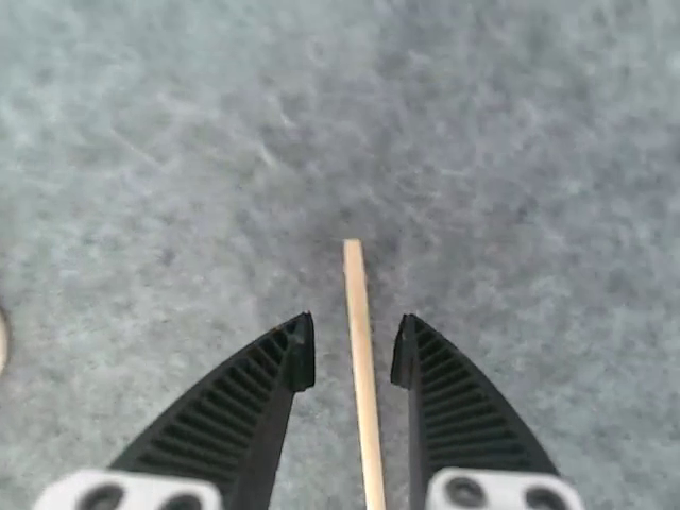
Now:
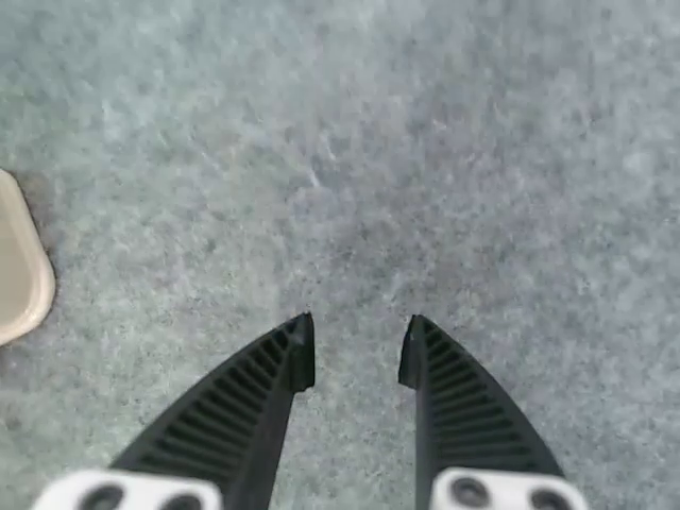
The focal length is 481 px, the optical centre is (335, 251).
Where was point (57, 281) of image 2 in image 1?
[8, 322]
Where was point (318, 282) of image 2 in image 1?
[301, 281]
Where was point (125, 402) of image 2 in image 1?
[114, 442]
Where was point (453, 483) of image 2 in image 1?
on the gripper
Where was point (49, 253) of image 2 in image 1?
out of view
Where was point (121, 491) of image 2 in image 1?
on the gripper
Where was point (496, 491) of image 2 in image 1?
on the gripper
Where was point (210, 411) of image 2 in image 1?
on the gripper
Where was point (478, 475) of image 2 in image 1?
on the gripper
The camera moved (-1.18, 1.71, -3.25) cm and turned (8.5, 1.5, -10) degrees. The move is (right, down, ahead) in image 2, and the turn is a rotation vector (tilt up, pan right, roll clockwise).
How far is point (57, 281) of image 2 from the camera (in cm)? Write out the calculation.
Match in image 1: (8, 322)
Lens distortion: small
With the camera's turn undone = (8, 322) rotated by (-8.5, -1.5, 10) degrees = (-33, 336)
Shift in x = -33 - 57 = -90 px
Pixels from centre = -33 - 335 = -368 px
Depth = (focal length × move right - pixels from centre × move ahead) / shift = (481 × (-1.18) - (-368) × (-3.25)) / (-90) = (-567.58 - 1196) / (-90) = -1763.58 / (-90) = 19.6 cm
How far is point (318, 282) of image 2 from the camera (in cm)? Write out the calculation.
Match in image 1: (301, 281)
Lens distortion: small
With the camera's turn undone = (301, 281) rotated by (-8.5, -1.5, 10) degrees = (276, 346)
Shift in y = 346 - 282 = 64 px
Pixels from centre = 346 - 251 = 95 px
Depth = (focal length × move down - pixels from centre × move ahead) / shift = (481 × 1.71 - 95 × (-3.25)) / 64 = (822.51 - (-308.75)) / 64 = 1131.26 / 64 = 17.7 cm
